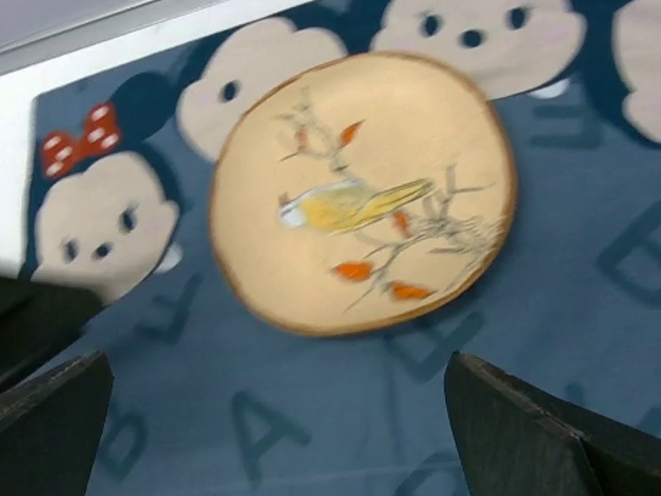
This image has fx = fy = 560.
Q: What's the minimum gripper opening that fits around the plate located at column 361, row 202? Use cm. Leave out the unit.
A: 19.9
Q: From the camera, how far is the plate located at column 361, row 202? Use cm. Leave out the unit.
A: 37.4
